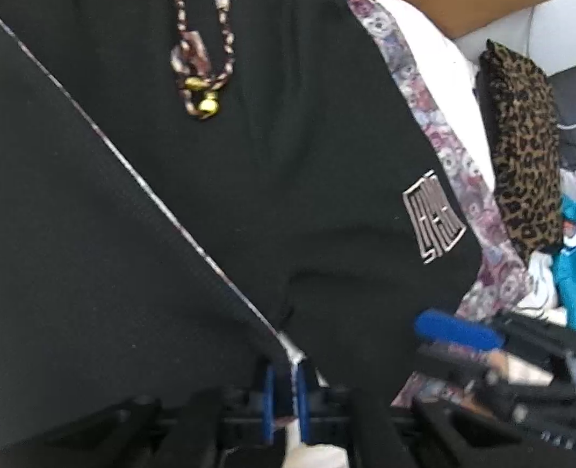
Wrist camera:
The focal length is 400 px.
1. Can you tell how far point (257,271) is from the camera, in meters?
0.236 meters
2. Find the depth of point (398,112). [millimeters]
371 millimeters
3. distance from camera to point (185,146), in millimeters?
233 millimeters
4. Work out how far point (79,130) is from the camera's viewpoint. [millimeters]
192 millimeters
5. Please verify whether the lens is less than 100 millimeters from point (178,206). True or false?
False
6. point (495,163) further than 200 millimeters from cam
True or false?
True
